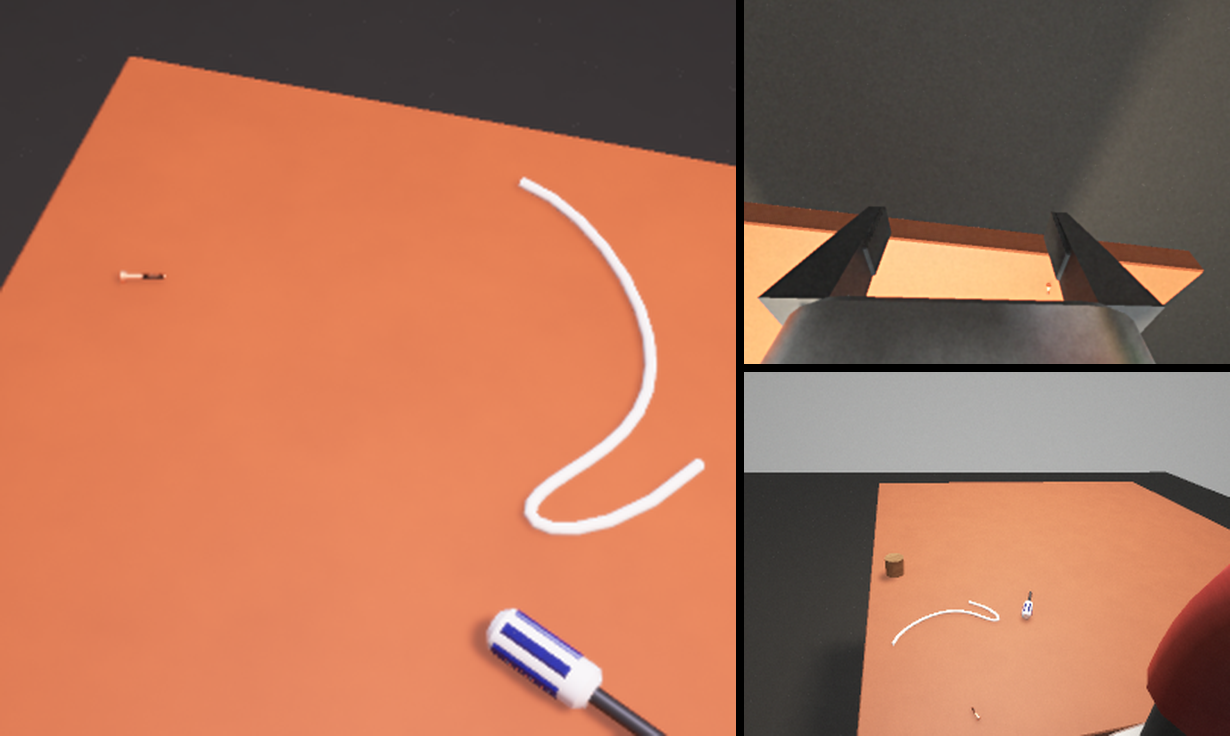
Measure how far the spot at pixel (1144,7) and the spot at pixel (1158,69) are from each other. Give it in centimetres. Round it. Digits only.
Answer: 25
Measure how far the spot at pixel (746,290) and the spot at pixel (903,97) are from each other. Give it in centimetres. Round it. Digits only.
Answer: 94
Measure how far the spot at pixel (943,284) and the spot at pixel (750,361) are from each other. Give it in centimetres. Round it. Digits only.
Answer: 53
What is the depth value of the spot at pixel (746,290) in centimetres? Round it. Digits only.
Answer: 31
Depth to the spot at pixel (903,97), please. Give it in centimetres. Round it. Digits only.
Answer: 110
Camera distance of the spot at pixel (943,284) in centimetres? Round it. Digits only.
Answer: 30
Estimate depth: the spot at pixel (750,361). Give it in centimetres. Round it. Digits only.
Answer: 48
